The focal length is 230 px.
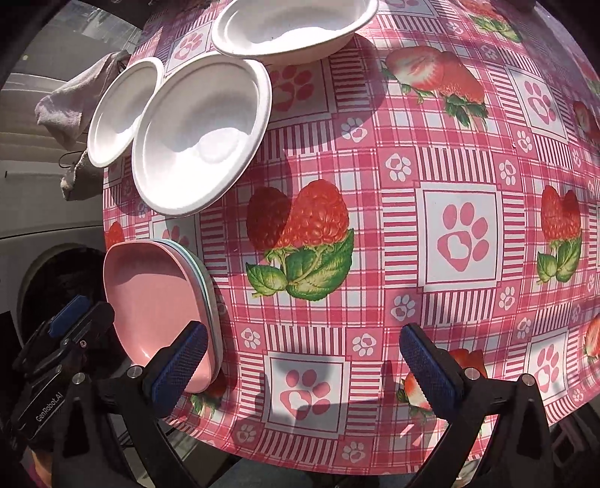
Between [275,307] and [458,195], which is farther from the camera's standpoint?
[275,307]

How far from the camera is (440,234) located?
16.8cm

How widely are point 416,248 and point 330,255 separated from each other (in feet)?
0.237

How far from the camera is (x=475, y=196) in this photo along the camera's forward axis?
15.4cm

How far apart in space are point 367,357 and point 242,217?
17.1 cm

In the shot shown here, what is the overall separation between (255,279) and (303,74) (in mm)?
198

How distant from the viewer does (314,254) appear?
0.634ft

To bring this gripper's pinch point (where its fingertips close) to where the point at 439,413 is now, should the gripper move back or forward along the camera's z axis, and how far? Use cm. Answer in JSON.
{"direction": "back", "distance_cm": 6.7}

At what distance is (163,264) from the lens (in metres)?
0.202

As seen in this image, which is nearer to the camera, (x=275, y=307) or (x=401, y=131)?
(x=401, y=131)

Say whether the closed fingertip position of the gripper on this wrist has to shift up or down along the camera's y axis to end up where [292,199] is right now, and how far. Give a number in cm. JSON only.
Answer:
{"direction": "up", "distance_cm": 8.4}

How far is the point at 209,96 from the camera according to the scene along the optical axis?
6.22 inches

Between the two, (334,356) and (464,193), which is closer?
(464,193)

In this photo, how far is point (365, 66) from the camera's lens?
15.3 cm

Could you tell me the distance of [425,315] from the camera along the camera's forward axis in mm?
178

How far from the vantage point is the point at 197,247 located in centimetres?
21.7

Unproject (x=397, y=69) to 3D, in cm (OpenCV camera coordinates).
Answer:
(8.8, -17.1, 14.7)

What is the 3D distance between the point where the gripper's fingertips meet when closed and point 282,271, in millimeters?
78

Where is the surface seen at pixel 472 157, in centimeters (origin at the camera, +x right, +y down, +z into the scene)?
(14.8, -8.6, 14.7)

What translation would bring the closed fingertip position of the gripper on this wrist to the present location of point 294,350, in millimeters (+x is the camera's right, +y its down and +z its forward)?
(-9, 54, 79)

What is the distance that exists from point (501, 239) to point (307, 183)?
0.186 m

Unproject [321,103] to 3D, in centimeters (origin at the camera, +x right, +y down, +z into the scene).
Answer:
(1.7, -13.2, 16.9)

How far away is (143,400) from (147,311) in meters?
0.207

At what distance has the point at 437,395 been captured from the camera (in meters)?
0.068

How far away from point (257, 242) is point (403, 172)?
0.138 metres
